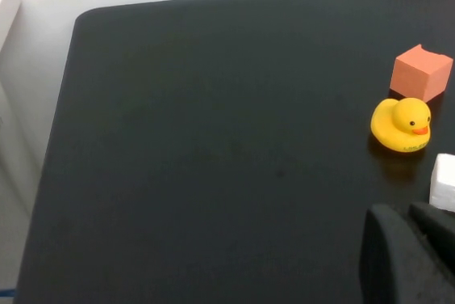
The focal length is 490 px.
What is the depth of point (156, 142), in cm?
47.1
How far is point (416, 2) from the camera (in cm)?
64.7
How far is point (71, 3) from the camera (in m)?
0.71
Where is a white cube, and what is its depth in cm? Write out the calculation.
Location: (450, 183)
Edges: (449, 154), (449, 210)
Span in pixels = 210 − 154 = 56 px
Actual span ≈ 4.5 cm
Distance = focal length × actual span / span in pixels = 490 × 4.5 / 56 = 39.4 cm
